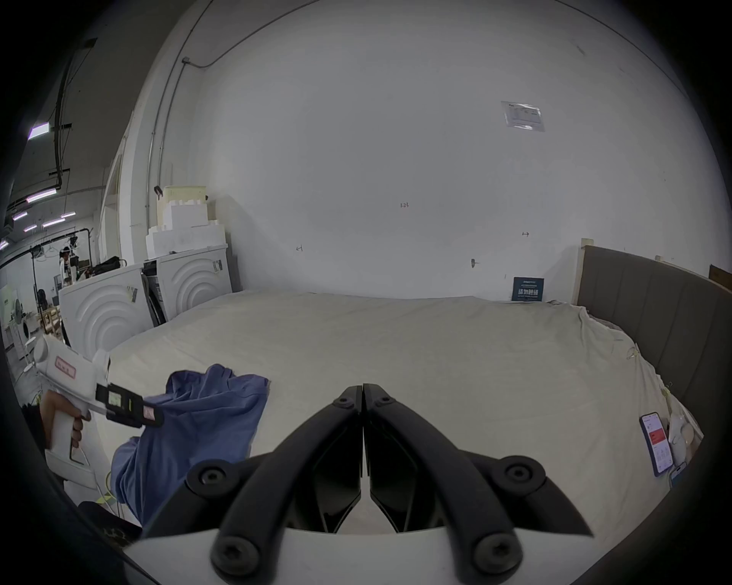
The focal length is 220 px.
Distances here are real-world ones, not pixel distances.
(1) how far is it the spot at (504, 441) to the spot at (466, 130)
Solution: approx. 119.6cm
(2) Does the spot at (479, 378) lie farther from the camera than the spot at (367, 216)?
Solution: no
(3) Depth to the spot at (330, 327), please.
Solution: approx. 74.4cm
(4) Camera-to-spot at (329, 426) range?
Solution: approx. 6.8cm
